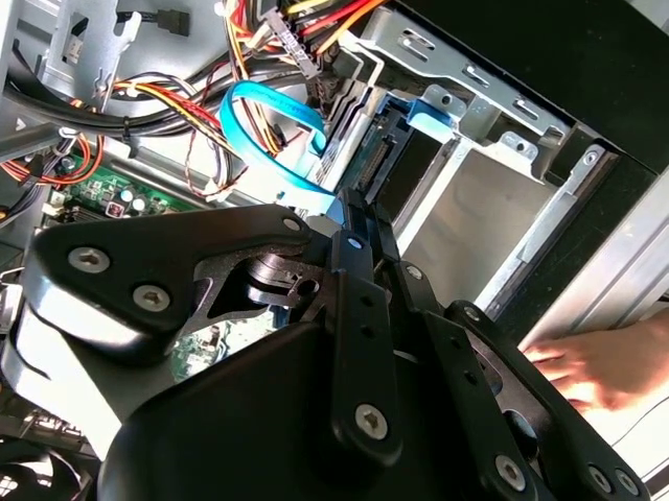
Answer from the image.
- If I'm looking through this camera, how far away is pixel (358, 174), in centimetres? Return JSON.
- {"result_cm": 17}
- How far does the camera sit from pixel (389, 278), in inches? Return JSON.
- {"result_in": 5}
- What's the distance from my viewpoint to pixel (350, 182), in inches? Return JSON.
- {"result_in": 7}
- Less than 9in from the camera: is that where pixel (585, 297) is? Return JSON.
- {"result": false}
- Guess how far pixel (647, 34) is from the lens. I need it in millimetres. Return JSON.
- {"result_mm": 131}
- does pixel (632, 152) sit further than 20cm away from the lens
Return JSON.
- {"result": false}
